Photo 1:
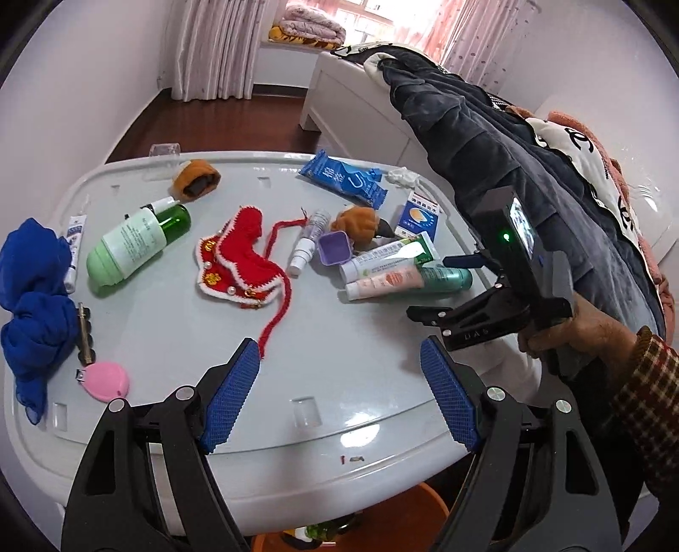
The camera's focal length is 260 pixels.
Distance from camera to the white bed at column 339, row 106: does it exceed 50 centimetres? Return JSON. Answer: {"answer": true}
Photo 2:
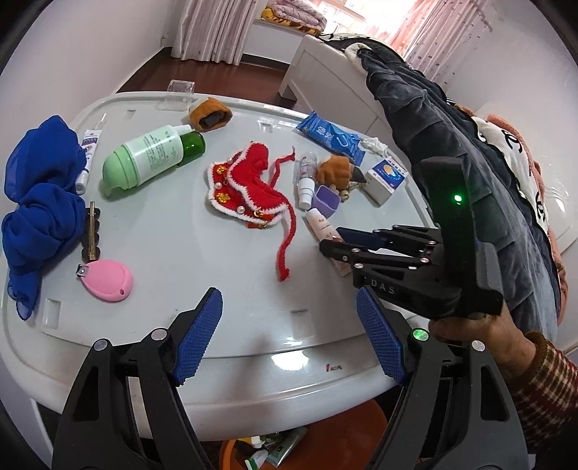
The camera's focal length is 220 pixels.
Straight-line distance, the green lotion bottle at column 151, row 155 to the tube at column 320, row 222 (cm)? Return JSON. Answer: {"answer_cm": 18.7}
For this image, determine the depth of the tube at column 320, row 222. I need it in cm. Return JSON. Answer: {"answer_cm": 23.8}
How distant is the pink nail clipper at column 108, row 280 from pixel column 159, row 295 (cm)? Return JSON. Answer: {"answer_cm": 4.5}
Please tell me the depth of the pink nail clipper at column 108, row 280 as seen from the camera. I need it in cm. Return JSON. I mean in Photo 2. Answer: {"answer_cm": 12.4}
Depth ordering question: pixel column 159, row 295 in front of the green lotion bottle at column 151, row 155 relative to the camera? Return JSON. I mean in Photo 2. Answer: {"answer": true}
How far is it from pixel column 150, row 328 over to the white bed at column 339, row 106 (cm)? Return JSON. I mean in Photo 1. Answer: {"answer_cm": 103.7}
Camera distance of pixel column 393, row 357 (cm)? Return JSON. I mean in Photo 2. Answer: {"answer_cm": 6.8}
